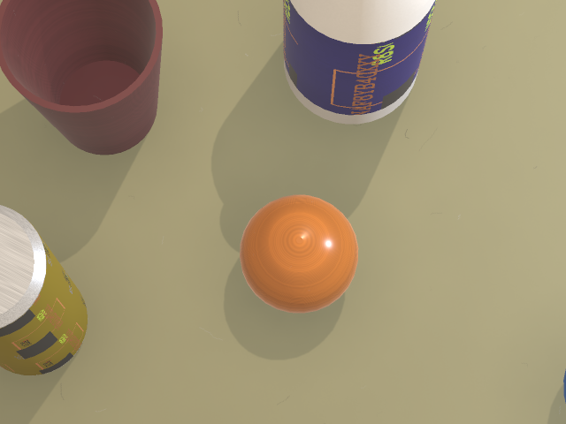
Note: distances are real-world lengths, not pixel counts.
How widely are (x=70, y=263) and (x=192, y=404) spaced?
0.092 metres

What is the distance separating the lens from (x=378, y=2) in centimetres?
59.7

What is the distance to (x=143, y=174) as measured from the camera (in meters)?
0.727

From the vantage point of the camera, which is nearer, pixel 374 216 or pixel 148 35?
pixel 148 35

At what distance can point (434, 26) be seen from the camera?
0.746 m

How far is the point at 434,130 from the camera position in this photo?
2.403 feet

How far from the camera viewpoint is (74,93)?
2.406ft

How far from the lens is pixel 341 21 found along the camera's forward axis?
0.605 metres

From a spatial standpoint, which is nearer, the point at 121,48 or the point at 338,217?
the point at 338,217

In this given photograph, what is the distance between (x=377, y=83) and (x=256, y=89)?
0.084m

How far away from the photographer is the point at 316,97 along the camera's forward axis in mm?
709

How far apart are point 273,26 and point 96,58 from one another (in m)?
0.092

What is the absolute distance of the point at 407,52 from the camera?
25.78 inches

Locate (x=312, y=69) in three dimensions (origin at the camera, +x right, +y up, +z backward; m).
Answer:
(0.014, 0.066, -0.675)

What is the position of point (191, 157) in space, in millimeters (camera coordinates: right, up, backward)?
(-46, 27, -729)

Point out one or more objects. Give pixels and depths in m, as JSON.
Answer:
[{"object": "cup", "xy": [86, 66], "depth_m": 0.737}]

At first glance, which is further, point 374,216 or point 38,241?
point 374,216

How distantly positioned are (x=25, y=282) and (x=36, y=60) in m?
0.152
